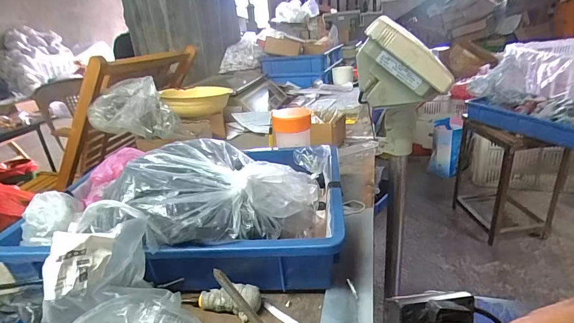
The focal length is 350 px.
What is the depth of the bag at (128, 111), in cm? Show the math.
Edges: (87, 118), (179, 118)
Real size: about 20.4 cm
Size in the image = 179 - 87 = 92 px
Depth = focal length * real size / size in the image = 350 * 20.4 / 92 = 77.6 cm
